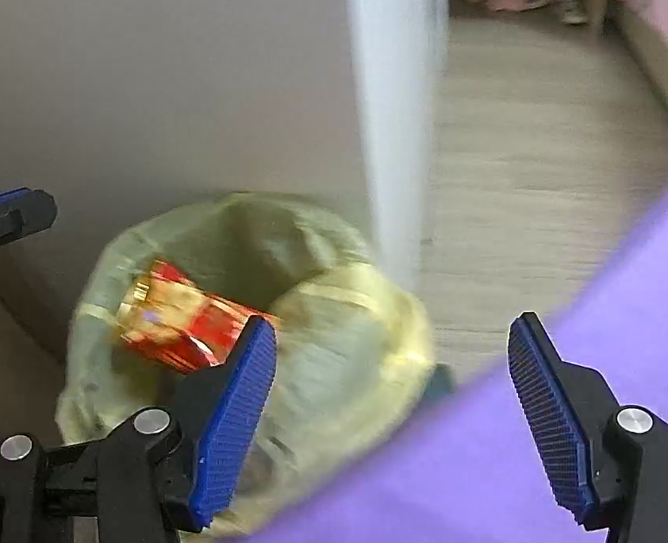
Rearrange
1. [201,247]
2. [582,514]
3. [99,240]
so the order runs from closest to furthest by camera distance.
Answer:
1. [582,514]
2. [201,247]
3. [99,240]

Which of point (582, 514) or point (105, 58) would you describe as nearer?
point (582, 514)

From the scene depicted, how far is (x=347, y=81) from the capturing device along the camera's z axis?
0.953ft

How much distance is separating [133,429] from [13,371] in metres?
0.634

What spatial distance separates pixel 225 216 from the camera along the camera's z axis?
38.0cm

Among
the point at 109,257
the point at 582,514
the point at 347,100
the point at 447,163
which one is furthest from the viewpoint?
the point at 447,163

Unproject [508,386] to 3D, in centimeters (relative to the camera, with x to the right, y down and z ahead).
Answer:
(9.7, 6.7, 26.2)

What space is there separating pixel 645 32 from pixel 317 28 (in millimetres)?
1503

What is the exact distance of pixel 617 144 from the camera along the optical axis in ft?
3.602

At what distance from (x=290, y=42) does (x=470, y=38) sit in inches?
61.12

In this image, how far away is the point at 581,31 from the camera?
60.06 inches

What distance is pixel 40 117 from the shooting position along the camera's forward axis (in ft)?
1.184

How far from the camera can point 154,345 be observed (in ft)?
0.844

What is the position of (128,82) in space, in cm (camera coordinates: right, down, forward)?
(-15.4, -13.1, 31.8)

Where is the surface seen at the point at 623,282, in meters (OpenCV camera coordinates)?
(0.191, 0.012, 0.287)

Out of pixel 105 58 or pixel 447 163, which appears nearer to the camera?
pixel 105 58

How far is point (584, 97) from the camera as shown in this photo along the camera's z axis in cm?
125.1

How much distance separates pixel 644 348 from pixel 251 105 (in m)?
0.301

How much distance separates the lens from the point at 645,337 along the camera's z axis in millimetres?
258

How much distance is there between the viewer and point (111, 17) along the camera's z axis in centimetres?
27.6

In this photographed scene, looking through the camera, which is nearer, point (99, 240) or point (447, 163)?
point (99, 240)

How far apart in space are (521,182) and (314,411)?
0.971 meters

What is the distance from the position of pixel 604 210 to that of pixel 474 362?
0.483 metres
